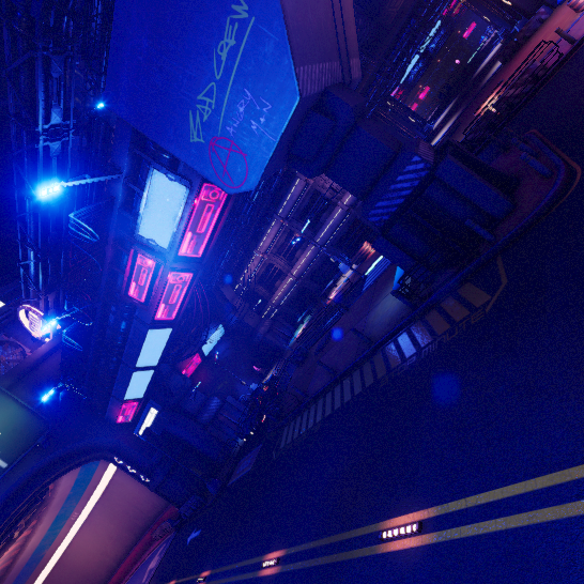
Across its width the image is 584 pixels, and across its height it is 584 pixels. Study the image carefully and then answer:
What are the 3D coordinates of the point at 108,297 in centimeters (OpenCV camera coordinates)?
(-1003, 34, 1816)

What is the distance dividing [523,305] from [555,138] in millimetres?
8161

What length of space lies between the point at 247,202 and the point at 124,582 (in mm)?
42608

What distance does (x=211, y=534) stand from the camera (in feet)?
62.1

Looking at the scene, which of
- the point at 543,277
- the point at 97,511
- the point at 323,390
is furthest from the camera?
the point at 97,511

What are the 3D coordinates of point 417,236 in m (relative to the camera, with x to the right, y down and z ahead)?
(4.70, -2.05, 13.24)

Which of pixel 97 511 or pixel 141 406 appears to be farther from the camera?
pixel 97 511

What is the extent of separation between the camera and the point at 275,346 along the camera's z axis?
38.8m

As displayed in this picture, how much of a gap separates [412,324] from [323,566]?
27.3ft

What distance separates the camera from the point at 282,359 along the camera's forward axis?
110ft

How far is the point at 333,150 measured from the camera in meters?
13.2

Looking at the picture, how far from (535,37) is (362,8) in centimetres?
1350

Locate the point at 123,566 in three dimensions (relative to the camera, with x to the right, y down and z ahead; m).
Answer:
(-19.37, 31.51, 37.31)

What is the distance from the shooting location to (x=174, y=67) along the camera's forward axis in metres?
10.4

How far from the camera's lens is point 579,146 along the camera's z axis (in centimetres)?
1098

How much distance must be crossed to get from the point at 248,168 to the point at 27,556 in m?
50.5

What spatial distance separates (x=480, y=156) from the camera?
775 inches

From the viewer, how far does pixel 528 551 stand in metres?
4.86

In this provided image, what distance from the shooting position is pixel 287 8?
932 cm

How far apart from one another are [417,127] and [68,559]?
7131cm

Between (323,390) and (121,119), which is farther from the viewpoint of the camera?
(323,390)

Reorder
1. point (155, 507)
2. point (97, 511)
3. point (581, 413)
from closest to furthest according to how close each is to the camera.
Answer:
1. point (581, 413)
2. point (155, 507)
3. point (97, 511)

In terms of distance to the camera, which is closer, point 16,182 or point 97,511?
point 16,182
